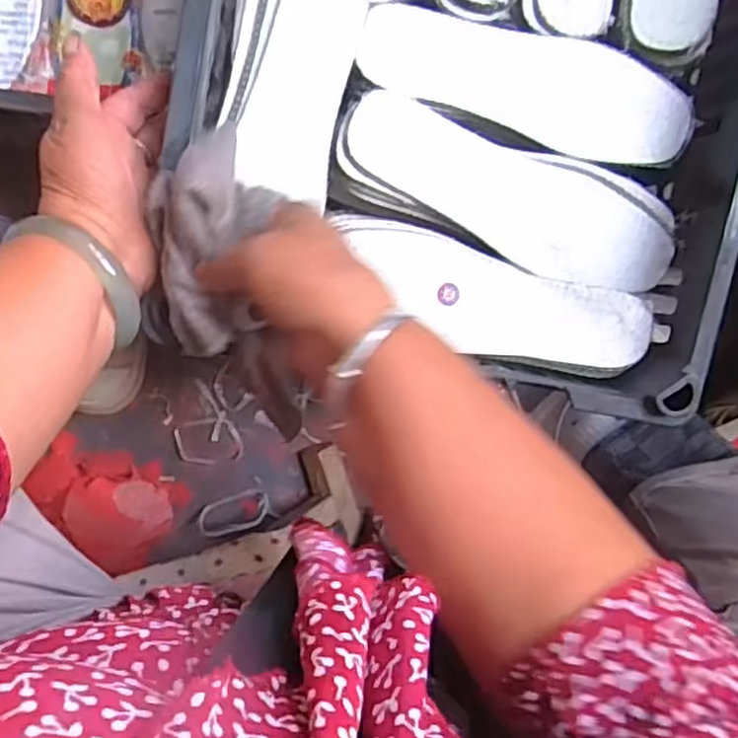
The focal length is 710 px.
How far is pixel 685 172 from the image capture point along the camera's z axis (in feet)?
1.635

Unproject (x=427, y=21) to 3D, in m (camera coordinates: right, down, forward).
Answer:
(0.037, -0.221, 0.453)

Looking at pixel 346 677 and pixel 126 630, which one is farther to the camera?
pixel 126 630

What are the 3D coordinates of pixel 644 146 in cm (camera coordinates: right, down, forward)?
(18.6, -15.0, 48.1)

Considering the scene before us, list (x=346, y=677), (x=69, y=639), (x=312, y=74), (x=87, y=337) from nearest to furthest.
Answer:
(x=346, y=677) → (x=69, y=639) → (x=87, y=337) → (x=312, y=74)

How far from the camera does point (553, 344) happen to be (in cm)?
47.6

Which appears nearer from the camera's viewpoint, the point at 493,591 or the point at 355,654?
the point at 355,654

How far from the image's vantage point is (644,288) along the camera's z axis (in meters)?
0.489

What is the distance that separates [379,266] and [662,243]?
0.197 m

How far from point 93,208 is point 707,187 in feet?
1.241

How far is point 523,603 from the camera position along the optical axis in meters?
0.263

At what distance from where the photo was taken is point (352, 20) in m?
0.438

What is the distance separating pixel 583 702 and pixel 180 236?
26.9 cm

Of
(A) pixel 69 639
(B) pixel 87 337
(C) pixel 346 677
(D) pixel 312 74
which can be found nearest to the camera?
(C) pixel 346 677

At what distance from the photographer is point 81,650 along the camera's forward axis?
0.246 m

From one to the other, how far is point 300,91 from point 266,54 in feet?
0.095

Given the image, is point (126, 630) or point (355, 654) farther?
point (126, 630)

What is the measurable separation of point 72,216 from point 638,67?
0.367 metres

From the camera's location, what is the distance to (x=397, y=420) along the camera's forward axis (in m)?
0.287

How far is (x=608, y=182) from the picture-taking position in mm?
481

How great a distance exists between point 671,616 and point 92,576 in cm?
27.8

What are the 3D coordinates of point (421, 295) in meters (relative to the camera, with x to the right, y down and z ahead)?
(0.034, -0.047, 0.456)

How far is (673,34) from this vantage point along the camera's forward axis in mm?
465
